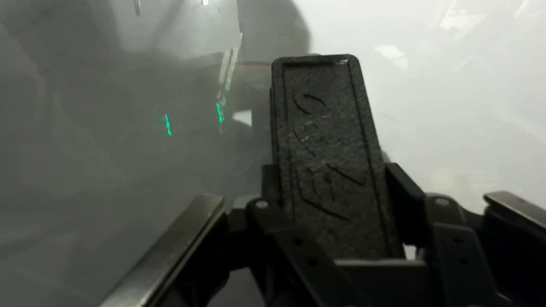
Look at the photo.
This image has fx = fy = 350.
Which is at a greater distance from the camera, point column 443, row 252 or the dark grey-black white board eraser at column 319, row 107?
My answer is the dark grey-black white board eraser at column 319, row 107.
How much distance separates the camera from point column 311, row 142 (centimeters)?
I'd say 17.3 cm.
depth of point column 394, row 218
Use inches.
Looks like 5.8 in.
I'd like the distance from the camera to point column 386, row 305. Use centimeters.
It's roughly 8.2 cm from the lens.
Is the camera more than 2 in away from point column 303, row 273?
Yes.
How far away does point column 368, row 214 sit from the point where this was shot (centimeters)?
About 14.9 cm.
